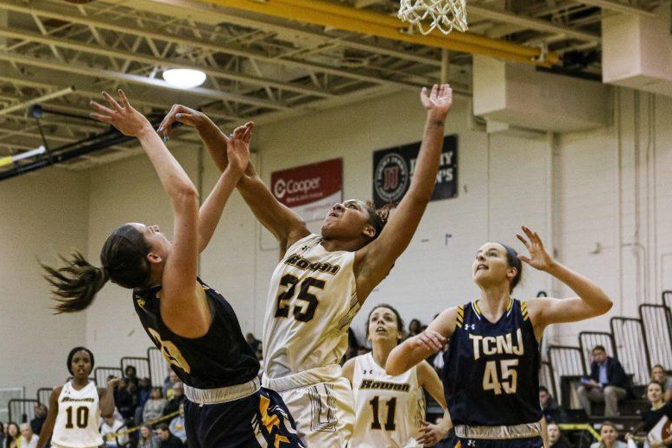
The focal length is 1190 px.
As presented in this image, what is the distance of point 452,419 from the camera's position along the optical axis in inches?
229

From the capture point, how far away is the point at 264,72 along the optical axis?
22.3m

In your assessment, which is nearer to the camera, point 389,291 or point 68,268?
point 68,268

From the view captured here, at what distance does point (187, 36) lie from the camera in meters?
19.4

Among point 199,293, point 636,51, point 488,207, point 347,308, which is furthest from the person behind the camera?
point 488,207

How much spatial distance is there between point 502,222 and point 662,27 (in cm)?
480

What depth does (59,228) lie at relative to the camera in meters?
29.3

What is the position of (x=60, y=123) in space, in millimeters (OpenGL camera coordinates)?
(-5753, 2119, -24618)

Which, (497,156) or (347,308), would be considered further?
(497,156)

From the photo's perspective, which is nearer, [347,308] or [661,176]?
[347,308]

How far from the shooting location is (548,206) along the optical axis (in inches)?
779

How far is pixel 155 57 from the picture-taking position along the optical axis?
20.0 metres

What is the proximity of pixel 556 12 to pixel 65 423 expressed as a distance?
1055cm

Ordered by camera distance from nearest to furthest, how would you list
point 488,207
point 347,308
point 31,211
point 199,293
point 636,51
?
point 199,293, point 347,308, point 636,51, point 488,207, point 31,211

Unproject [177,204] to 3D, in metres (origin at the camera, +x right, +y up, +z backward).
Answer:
(-0.56, 0.07, -4.19)

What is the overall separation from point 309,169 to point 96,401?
14.3 meters

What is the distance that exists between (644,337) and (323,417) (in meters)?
13.2

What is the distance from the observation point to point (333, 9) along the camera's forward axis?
53.2ft

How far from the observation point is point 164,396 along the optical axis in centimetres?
2300

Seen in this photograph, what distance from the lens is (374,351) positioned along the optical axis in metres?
7.38

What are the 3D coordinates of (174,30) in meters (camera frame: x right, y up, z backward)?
(-2.67, 3.19, -19.58)

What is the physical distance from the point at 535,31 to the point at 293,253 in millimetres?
13909

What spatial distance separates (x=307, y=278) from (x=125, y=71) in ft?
55.9
